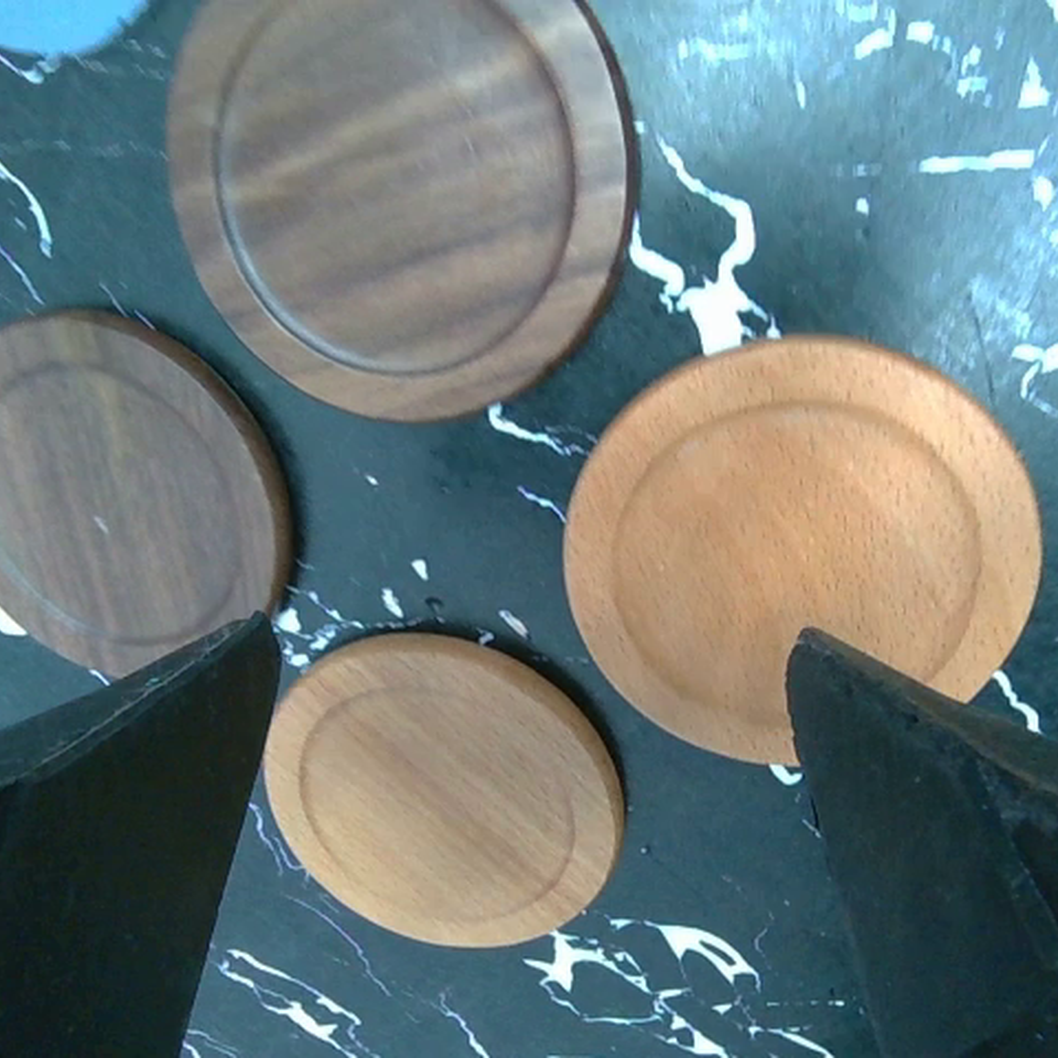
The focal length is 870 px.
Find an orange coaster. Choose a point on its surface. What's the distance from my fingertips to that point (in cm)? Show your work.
Where the fingertips would meet: pixel (526, 644), depth ≈ 14.9 cm
Orange coaster: pixel (790, 486), depth ≈ 16.3 cm
Forward = object depth - fingertip depth = 16.3 - 14.9 = 1.4 cm
Right of the fingertips ≈ 5.0 cm
Down from the fingertips ≈ -2.8 cm
Straight-line distance = sqrt(forward^2 + right^2 + down^2) = sqrt(1.4^2 + 5.0^2 + (-2.8)^2) = 5.9 cm
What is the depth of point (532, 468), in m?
0.18
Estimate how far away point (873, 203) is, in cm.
14.7
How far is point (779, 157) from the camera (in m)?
0.15
